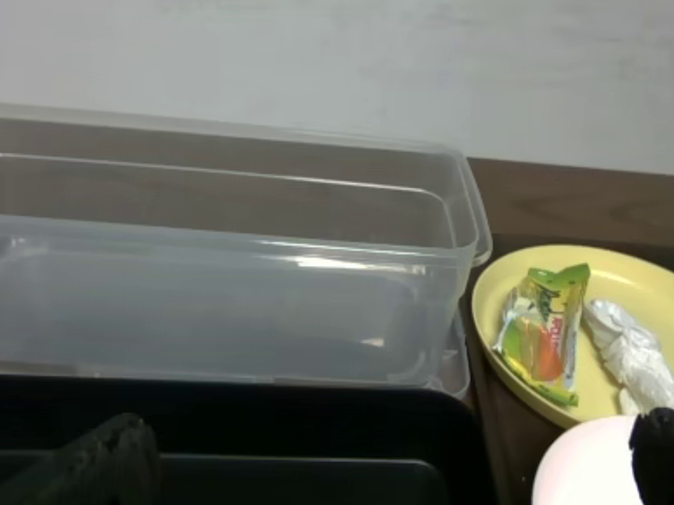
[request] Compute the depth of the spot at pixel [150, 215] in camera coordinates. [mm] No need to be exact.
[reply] 405 mm
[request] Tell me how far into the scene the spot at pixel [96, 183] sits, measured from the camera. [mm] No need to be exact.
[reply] 395 mm
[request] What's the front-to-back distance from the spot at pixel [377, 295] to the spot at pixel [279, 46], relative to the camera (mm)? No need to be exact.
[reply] 264 mm
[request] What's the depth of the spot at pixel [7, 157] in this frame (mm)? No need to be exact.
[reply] 385 mm
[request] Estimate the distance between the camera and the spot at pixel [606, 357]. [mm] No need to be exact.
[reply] 326 mm
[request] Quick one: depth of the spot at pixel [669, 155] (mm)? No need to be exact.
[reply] 579 mm
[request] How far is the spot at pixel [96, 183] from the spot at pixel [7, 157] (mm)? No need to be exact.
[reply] 55 mm
